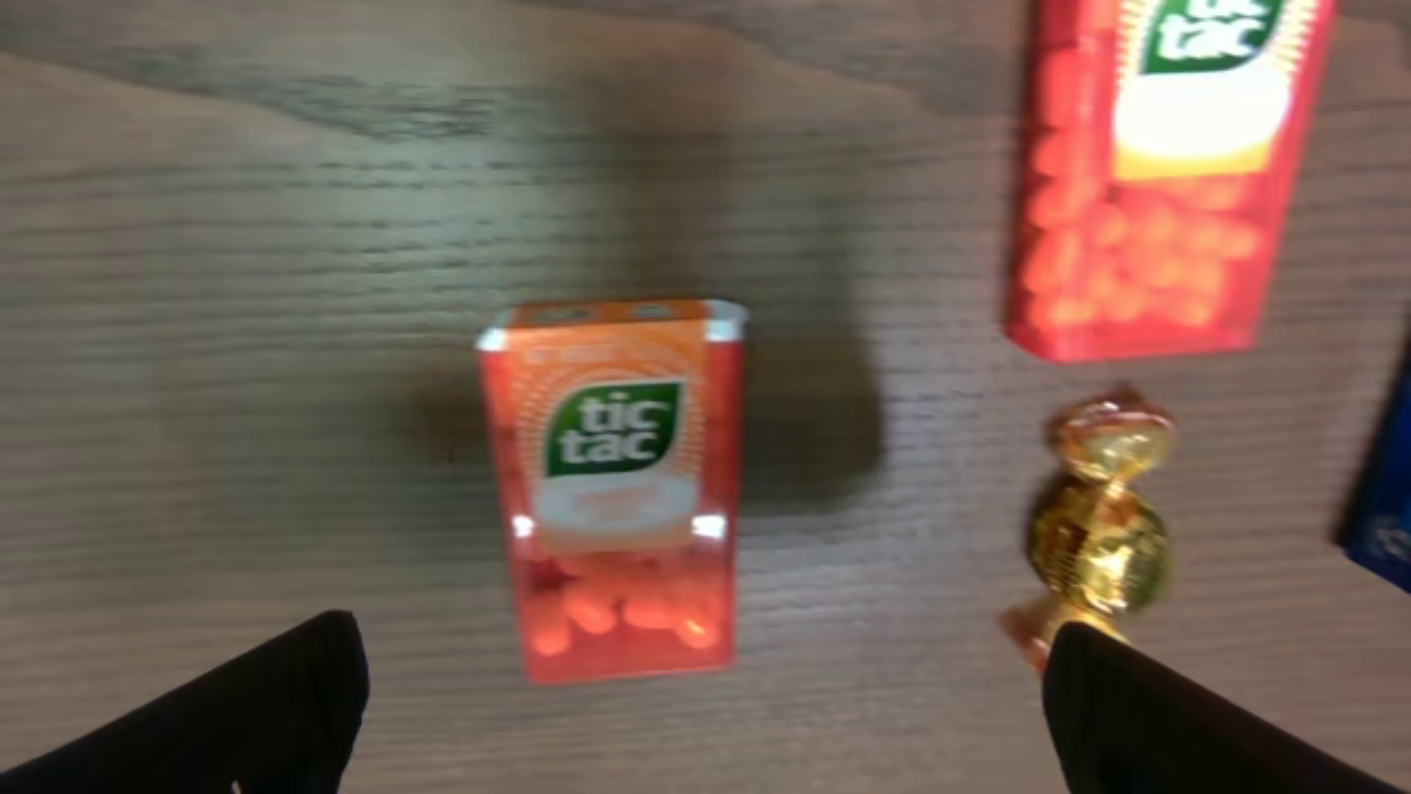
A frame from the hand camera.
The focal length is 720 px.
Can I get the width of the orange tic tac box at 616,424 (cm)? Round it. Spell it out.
four centimetres

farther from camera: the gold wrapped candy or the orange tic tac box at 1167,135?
the gold wrapped candy

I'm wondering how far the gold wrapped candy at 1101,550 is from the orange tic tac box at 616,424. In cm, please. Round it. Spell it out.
nine centimetres

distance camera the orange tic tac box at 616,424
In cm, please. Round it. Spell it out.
eleven centimetres

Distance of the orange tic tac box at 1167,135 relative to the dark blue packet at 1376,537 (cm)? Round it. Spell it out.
ten centimetres

